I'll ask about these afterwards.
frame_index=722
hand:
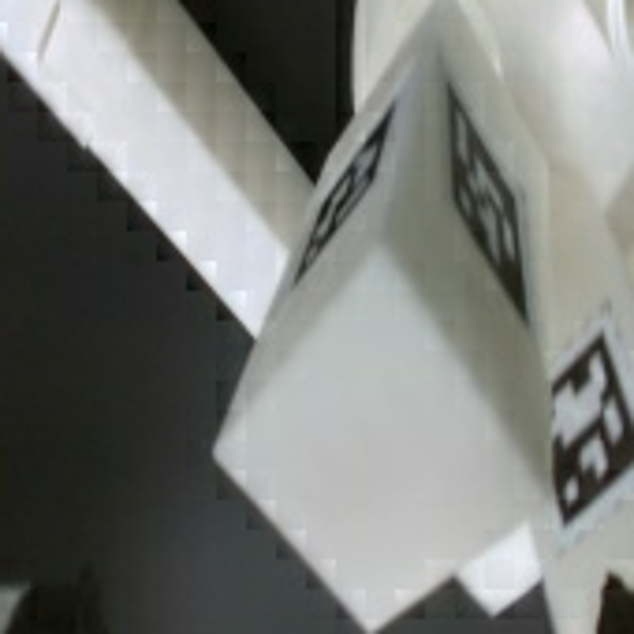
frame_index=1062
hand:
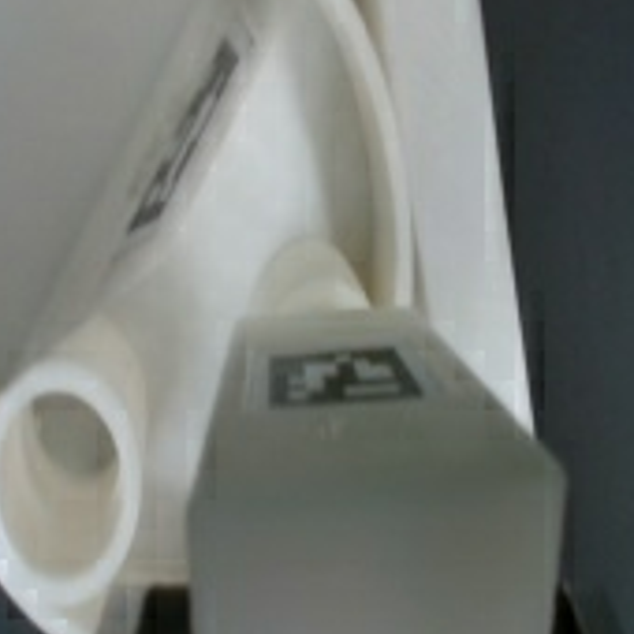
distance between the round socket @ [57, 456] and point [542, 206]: 135 millimeters.
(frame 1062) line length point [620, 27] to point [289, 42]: 96 millimeters.
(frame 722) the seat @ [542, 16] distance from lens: 156 millimeters.
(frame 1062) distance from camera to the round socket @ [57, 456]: 143 millimeters.
